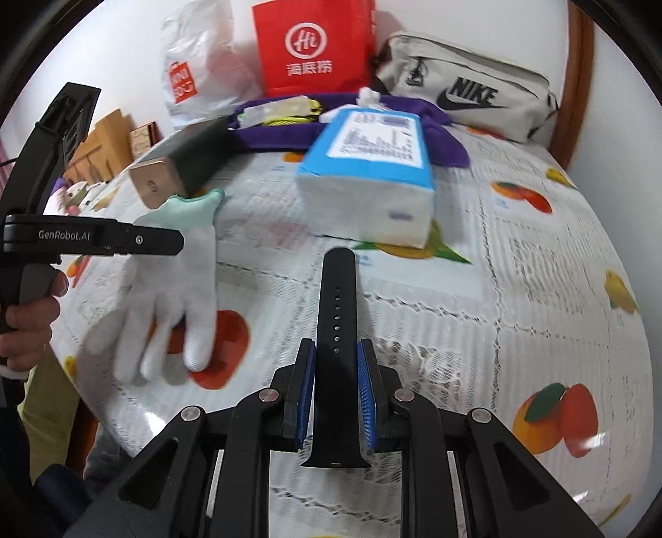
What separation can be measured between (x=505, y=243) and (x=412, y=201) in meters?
0.103

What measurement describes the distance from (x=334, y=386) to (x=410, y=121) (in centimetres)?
23.5

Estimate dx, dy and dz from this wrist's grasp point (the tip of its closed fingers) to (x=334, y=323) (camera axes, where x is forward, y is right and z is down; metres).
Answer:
(0.000, -0.002, -0.015)

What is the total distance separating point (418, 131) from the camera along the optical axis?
7.38 inches

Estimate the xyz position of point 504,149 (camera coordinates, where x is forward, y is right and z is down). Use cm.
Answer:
(31.7, 28.4, -22.3)

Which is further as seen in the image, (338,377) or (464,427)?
(338,377)

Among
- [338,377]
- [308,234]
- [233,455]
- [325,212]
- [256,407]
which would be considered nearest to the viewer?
[233,455]

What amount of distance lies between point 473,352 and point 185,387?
0.171 metres

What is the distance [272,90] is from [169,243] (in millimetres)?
492

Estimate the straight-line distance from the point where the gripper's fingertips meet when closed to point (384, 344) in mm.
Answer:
27

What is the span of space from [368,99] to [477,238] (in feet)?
0.848

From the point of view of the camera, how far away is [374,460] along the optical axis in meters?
0.101

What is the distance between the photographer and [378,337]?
5.51 inches

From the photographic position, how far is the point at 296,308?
0.154 metres

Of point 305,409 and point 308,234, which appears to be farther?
point 308,234

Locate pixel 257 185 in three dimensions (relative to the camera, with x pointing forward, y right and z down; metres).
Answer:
(0.247, -0.084, -0.102)

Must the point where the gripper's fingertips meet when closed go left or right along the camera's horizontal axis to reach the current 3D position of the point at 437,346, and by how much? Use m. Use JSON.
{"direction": "right", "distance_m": 0.056}

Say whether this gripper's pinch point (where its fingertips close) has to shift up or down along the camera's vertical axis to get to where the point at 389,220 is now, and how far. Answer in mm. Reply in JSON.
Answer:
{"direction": "up", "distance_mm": 77}

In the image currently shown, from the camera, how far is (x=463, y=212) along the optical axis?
8.05 inches

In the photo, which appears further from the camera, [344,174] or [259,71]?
[259,71]

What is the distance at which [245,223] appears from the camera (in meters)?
0.208

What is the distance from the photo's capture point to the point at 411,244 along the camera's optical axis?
177mm

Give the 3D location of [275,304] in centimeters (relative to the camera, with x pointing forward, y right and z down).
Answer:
(15.7, -3.8, 1.4)

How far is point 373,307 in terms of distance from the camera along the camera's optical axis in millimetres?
152

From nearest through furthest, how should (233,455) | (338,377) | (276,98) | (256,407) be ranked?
(233,455) → (256,407) → (338,377) → (276,98)

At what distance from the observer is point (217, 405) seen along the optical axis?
118 mm

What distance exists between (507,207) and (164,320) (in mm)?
317
